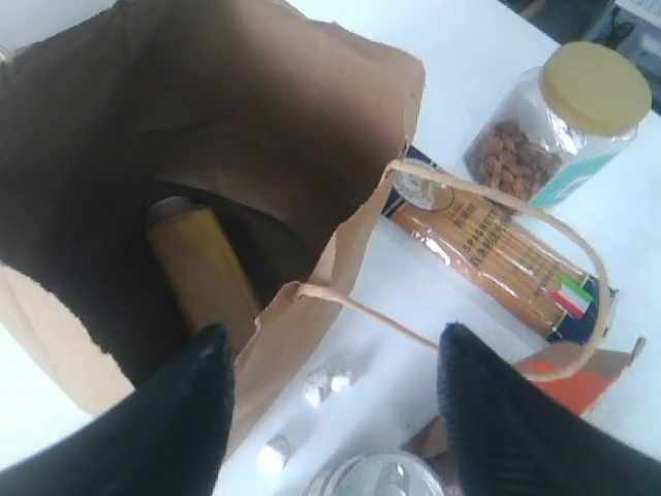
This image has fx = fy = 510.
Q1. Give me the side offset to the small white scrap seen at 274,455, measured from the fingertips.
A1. Estimate: 44 mm to the left.

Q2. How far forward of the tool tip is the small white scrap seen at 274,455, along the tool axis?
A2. That'd be 203 mm.

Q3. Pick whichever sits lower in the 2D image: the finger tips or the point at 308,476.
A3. The point at 308,476 is lower in the 2D image.

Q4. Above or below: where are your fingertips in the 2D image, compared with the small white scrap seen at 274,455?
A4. In the 2D image, the fingertips are above the small white scrap seen at 274,455.

